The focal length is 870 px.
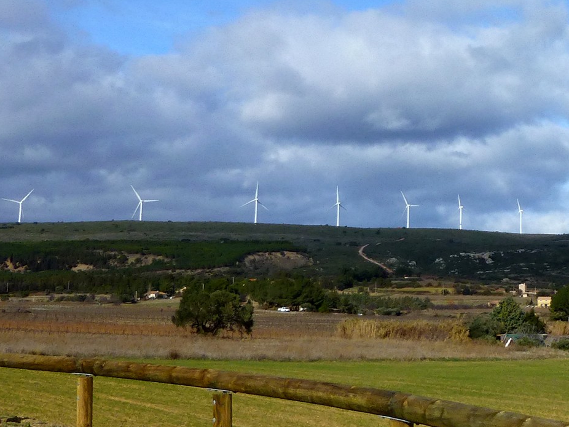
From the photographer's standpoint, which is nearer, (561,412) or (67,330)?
(561,412)

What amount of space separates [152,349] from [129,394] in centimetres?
1695

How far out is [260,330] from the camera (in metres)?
55.7

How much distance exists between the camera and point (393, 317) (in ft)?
227

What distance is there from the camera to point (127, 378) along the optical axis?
905cm

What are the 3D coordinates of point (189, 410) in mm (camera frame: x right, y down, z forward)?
(-1991, 4139, 18278)

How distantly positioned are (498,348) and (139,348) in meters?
23.4

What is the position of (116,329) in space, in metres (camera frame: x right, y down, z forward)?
(-9.59, 6.61, 50.02)

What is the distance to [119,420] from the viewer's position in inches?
627

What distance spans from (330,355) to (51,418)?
91.6ft

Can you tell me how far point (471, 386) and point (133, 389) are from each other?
11919 millimetres

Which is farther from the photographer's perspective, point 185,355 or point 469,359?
point 469,359

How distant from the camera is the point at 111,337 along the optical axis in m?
42.7

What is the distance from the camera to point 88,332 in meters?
47.2

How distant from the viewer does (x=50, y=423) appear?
12.1 meters

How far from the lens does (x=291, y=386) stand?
24.0ft

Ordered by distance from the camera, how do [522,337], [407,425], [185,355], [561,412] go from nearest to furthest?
[407,425] < [561,412] < [185,355] < [522,337]

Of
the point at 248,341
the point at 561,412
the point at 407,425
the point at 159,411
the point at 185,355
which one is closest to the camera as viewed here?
the point at 407,425

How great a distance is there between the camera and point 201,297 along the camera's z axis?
51713mm

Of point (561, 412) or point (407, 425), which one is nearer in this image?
point (407, 425)

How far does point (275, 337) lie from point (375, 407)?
145 feet

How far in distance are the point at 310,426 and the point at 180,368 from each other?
30.2 feet

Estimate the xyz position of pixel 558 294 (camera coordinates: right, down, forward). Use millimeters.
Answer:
(22907, 6775, 71995)
